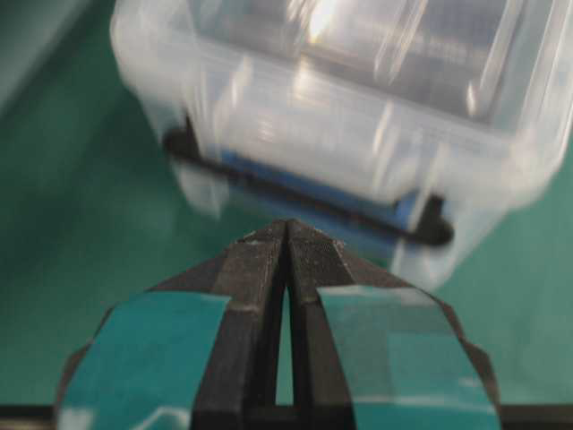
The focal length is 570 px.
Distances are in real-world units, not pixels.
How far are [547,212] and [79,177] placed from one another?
12.70 inches

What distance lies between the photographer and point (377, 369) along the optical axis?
71mm

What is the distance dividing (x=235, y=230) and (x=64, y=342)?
0.421ft

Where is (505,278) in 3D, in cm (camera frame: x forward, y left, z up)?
(36.4, -14.7, -4.3)

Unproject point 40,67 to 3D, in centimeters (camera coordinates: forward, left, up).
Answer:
(43.7, 18.2, 11.1)

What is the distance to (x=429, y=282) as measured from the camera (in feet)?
1.176

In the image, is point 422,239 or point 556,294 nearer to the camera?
point 422,239

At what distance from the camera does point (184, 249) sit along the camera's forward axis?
0.379 meters

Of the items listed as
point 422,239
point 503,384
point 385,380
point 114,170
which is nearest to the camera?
point 385,380

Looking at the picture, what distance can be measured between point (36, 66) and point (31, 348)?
0.707 ft

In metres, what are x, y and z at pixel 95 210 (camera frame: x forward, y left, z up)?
(0.391, 0.124, 0.000)

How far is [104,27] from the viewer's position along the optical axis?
458mm

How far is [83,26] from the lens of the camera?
45.6 centimetres

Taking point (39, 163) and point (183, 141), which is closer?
point (183, 141)

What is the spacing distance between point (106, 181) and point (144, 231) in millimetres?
48

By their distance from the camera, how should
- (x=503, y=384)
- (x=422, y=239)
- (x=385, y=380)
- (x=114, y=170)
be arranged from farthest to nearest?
(x=114, y=170) > (x=503, y=384) > (x=422, y=239) > (x=385, y=380)

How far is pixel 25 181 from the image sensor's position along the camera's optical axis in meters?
0.399

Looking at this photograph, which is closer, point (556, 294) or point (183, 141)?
point (183, 141)

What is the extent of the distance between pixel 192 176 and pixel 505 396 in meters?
0.234

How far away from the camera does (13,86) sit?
424 mm

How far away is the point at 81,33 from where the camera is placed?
45.4cm

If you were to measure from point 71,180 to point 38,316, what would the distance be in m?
0.097

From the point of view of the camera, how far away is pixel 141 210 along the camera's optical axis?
39.0cm
